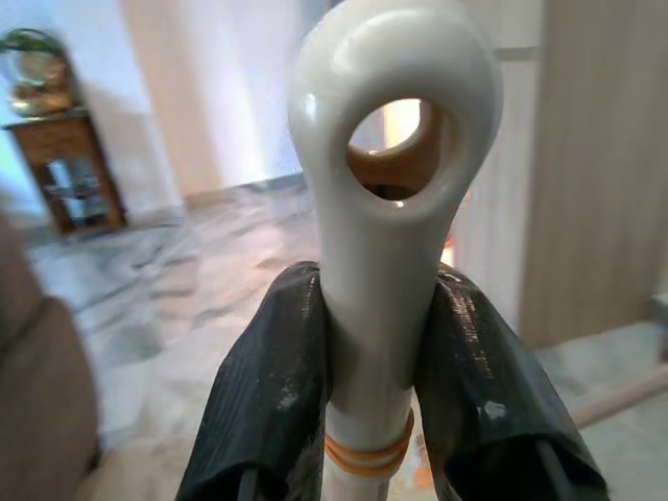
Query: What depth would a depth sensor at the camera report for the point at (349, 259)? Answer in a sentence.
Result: From the lens, the point at (349, 259) is about 66 millimetres away.
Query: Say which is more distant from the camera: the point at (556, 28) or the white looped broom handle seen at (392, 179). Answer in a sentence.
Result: Between the point at (556, 28) and the white looped broom handle seen at (392, 179), the object deeper in the scene is the point at (556, 28).
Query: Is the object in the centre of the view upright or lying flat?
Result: The object is upright.
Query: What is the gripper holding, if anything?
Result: A white handle with a looped end
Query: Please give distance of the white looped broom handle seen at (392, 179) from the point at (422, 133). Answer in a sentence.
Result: The distance from the white looped broom handle seen at (392, 179) to the point at (422, 133) is 8 millimetres.
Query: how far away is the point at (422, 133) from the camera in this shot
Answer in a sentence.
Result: The point at (422, 133) is at a depth of 65 millimetres.
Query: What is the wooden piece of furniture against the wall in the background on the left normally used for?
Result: Holding or displaying items
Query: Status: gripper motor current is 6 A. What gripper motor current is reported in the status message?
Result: The reported gripper motor current is 6 A.
